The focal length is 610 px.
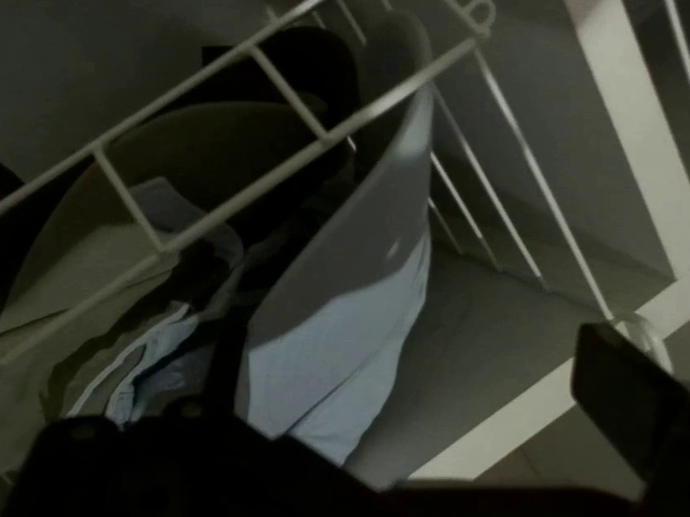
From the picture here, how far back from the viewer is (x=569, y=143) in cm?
24.1

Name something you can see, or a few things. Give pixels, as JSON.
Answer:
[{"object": "blue cap", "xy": [333, 366]}]

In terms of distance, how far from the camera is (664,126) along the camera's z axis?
0.721ft

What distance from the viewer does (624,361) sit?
142mm

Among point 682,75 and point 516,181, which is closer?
point 516,181

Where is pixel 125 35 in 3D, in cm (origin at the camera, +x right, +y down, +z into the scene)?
(-16.0, -16.2, 43.2)

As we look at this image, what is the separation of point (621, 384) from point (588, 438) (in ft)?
1.025

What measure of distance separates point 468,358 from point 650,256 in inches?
3.14

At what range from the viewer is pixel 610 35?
20.5 centimetres

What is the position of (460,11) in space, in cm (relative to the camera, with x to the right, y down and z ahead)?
(3.0, -6.4, 16.2)

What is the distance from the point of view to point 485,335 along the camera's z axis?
267 millimetres

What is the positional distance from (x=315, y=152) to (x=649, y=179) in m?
0.132

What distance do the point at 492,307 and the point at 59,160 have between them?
331 mm

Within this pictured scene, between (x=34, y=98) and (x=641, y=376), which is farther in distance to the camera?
(x=34, y=98)

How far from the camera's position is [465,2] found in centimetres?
24.0

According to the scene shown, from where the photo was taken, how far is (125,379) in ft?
0.735

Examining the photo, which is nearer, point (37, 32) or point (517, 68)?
point (517, 68)

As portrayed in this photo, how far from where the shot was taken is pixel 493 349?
0.257m
